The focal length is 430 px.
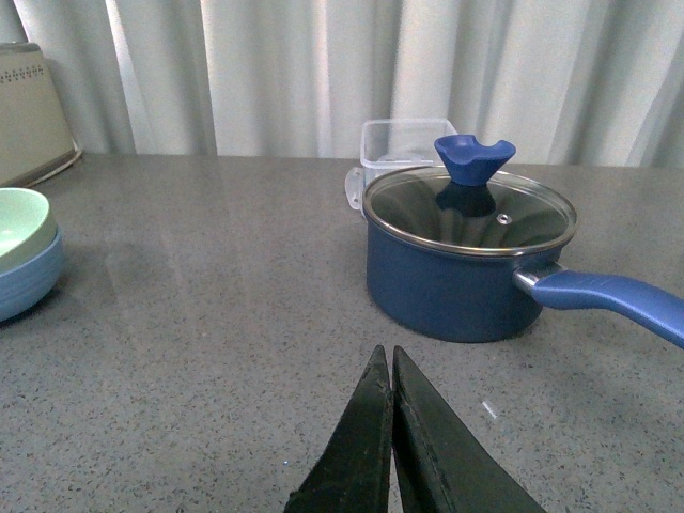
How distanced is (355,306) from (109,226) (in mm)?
341

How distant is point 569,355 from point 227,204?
44.0cm

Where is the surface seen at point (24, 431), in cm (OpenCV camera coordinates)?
(-20.3, 10.8, 26.9)

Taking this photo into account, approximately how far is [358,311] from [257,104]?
1.573 feet

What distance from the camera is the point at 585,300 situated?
25.1cm

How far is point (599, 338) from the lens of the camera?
1.115ft

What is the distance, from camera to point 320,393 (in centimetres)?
29.3

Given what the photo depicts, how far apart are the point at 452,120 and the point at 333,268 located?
0.412 m

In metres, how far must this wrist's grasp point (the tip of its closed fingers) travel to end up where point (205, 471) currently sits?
0.195

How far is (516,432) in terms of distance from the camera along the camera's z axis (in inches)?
10.46

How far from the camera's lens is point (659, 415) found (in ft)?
0.908

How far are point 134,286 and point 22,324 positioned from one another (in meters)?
0.091

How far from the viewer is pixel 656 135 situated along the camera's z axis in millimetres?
698

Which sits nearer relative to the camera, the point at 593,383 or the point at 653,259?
the point at 593,383

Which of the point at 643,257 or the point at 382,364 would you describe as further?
the point at 643,257

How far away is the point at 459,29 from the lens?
0.627 metres

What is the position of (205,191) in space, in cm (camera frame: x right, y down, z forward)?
(-19.8, -10.1, 61.3)

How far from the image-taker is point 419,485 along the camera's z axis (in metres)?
0.072

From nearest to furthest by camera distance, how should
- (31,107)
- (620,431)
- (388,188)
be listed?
(620,431) < (388,188) < (31,107)

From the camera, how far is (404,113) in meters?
0.687

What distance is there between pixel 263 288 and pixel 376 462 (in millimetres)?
347

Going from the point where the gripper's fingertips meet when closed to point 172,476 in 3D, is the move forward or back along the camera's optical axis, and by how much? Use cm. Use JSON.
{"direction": "forward", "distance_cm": 14.1}

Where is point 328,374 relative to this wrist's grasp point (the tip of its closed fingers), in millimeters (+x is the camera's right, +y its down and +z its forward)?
(-18, 59, 208)

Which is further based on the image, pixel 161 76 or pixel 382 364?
pixel 161 76

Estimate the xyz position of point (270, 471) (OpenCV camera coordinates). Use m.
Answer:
(-0.041, 0.121, 0.244)

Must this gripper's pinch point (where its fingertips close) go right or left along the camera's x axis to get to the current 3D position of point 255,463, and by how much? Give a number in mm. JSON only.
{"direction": "left", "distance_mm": 59}

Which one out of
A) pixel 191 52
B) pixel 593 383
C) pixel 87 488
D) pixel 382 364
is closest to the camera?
pixel 382 364
